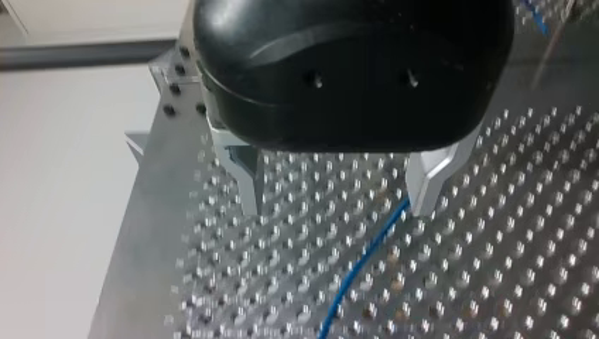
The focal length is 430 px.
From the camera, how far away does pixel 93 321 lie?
0.27 metres

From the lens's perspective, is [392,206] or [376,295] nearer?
[376,295]

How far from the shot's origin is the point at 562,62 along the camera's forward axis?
39.8 cm

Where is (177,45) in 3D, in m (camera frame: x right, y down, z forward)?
(-0.133, -0.141, 0.456)

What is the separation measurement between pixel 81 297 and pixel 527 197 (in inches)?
12.27

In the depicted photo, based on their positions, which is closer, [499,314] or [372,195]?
[499,314]

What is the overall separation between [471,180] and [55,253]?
0.994 ft

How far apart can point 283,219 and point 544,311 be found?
0.17m

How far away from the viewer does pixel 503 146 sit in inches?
13.30

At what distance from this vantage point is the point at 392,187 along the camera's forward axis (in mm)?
319

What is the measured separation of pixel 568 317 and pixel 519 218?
0.229 feet

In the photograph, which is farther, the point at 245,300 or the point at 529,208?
the point at 529,208

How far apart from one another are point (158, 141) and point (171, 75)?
91 millimetres

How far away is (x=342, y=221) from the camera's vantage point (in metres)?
0.30

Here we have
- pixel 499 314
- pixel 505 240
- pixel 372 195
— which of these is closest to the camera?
pixel 499 314

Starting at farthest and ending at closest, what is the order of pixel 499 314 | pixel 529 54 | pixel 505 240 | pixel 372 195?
1. pixel 529 54
2. pixel 372 195
3. pixel 505 240
4. pixel 499 314

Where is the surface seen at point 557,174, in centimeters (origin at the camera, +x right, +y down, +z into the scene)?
(18.6, -0.3, 31.7)

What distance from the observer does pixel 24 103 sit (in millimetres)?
423

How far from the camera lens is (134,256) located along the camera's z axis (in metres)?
0.30

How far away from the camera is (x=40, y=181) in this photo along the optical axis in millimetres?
348

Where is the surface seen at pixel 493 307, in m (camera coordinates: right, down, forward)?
(0.114, 0.076, 0.257)

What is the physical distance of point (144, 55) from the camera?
1.673 ft

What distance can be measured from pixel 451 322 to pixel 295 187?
0.14m
